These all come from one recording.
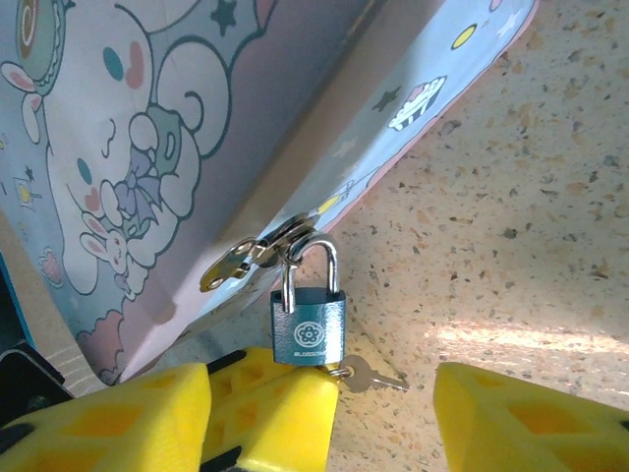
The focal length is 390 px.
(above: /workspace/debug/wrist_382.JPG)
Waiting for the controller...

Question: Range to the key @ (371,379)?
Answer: Roughly 160 mm from the viewpoint.

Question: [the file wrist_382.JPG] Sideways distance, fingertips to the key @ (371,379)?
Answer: 22 mm to the right, roughly.

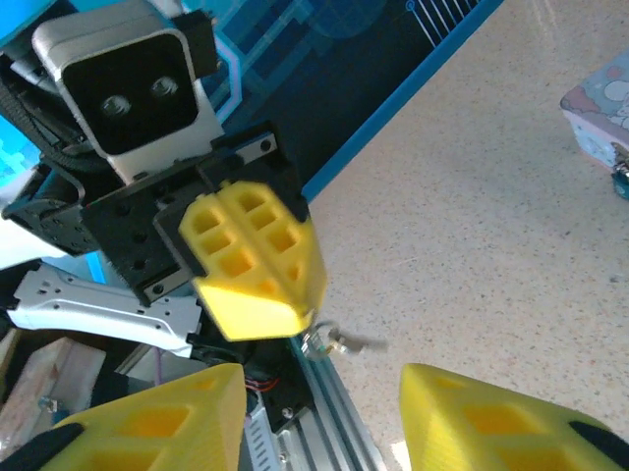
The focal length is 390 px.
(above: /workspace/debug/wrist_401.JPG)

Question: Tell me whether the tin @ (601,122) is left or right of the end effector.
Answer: Right, judging by the image.

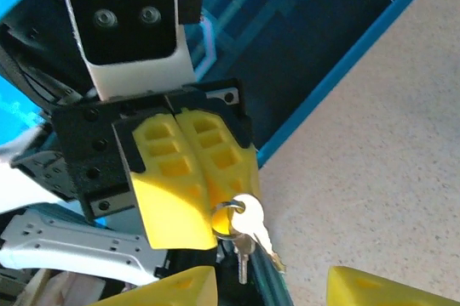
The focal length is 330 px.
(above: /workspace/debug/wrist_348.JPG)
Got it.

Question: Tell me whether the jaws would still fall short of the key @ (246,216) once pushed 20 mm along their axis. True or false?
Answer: true

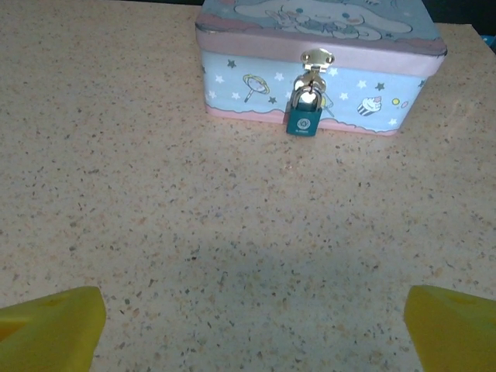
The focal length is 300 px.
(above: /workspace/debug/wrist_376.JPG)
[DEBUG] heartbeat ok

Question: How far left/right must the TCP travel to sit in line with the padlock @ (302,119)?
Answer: Roughly 42 mm to the right for the padlock @ (302,119).

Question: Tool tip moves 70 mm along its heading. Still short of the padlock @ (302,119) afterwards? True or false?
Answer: true

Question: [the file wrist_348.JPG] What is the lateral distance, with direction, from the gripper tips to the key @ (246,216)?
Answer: Best guess: 9 mm to the left.

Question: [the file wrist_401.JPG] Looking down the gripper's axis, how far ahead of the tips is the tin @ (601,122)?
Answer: Looks like 279 mm.

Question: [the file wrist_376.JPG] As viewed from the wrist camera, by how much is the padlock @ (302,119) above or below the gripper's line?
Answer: Looks like 13 mm up.

